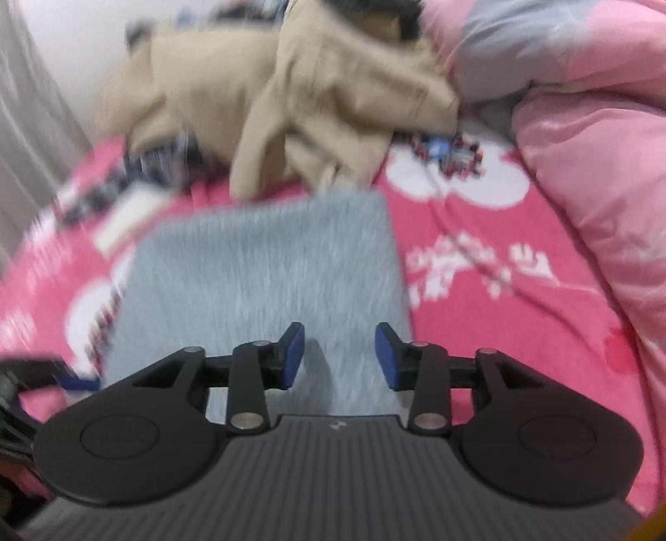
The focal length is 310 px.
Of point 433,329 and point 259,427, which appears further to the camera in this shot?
point 433,329

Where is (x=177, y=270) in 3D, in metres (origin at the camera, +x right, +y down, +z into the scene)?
(-0.102, 0.003, 0.176)

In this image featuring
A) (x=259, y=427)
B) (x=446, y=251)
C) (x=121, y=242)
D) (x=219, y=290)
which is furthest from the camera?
(x=121, y=242)

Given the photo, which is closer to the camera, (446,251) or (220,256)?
(220,256)

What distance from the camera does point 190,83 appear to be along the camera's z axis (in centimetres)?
25.1

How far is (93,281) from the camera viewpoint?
27.2 cm

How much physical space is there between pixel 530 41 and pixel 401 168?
0.187 meters

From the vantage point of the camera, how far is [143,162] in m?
0.316

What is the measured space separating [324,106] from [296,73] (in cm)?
4.0

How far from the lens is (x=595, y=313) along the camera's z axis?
164 mm

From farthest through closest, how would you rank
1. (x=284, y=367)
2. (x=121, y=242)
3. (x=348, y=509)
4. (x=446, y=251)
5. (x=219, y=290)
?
(x=121, y=242) → (x=446, y=251) → (x=219, y=290) → (x=284, y=367) → (x=348, y=509)

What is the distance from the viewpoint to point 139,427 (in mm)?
47

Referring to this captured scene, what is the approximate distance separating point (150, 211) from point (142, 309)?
21.4cm

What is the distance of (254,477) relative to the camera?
0.041 meters

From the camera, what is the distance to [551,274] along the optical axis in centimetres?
19.1

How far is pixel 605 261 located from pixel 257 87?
33.9cm

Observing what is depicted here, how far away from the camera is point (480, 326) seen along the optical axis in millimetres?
183

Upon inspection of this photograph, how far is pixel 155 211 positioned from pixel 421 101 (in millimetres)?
326

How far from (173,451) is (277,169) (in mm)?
252

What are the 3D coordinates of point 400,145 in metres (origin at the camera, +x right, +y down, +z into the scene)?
(0.068, -0.134, 0.324)

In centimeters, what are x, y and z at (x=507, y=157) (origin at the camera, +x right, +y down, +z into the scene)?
(17.9, -11.6, 28.2)

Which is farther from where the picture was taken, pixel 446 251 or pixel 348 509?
pixel 446 251

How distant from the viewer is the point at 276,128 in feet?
0.808
